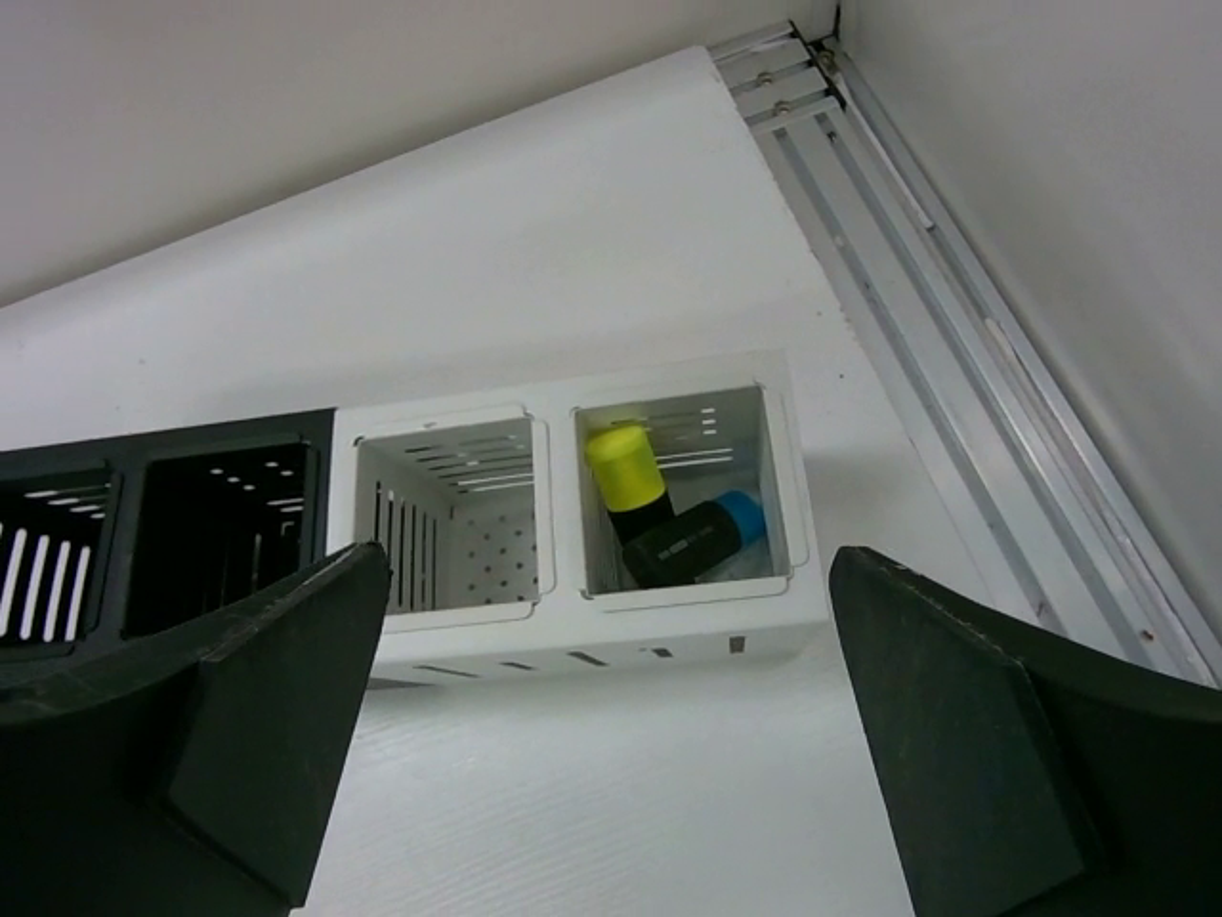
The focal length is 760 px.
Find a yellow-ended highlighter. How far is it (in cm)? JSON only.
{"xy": [623, 467], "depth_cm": 30.8}
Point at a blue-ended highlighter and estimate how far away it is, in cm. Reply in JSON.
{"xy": [711, 539], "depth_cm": 32.0}
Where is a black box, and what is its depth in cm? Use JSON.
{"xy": [193, 516], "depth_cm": 34.4}
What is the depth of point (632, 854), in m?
0.355
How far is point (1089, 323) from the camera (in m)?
0.398
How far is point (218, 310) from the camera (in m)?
0.509
